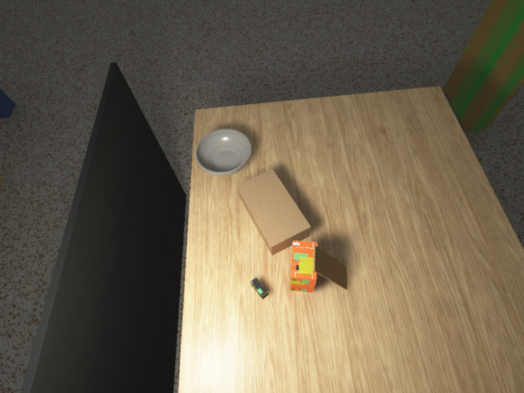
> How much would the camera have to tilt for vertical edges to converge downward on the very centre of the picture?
About 31 degrees.
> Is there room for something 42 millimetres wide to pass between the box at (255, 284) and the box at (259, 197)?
Yes.
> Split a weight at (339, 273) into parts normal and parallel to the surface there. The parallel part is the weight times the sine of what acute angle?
About 55 degrees.
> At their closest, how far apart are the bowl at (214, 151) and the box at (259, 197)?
About 65 millimetres.
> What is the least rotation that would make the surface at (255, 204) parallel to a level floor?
About 0 degrees.
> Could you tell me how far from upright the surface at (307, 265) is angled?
About 90 degrees.
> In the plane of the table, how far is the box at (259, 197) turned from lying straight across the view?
About 63 degrees.
